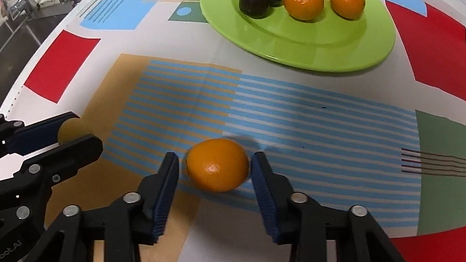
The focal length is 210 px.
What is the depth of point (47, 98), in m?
0.183
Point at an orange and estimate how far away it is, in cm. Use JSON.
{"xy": [218, 165], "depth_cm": 10.4}
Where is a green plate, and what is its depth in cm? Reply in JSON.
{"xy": [331, 43], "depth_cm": 16.7}
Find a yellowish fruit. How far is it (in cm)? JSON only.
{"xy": [74, 128], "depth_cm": 11.2}
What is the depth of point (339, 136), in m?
0.128
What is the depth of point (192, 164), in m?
0.109
